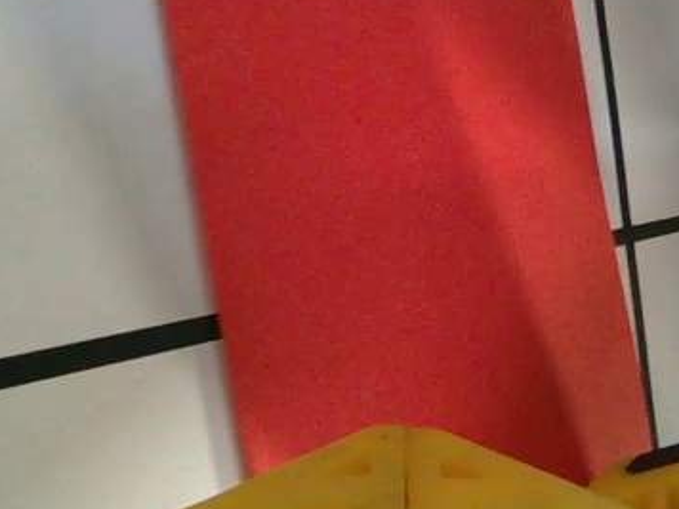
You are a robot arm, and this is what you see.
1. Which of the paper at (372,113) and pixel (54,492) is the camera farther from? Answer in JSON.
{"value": "paper at (372,113)"}
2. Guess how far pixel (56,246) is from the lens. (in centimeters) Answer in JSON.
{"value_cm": 10.4}
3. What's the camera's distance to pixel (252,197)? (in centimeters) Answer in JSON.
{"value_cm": 12.0}
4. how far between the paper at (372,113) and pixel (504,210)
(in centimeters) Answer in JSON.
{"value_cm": 3.7}
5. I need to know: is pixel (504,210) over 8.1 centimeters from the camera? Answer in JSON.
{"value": true}
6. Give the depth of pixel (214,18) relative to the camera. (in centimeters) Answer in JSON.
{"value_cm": 11.6}
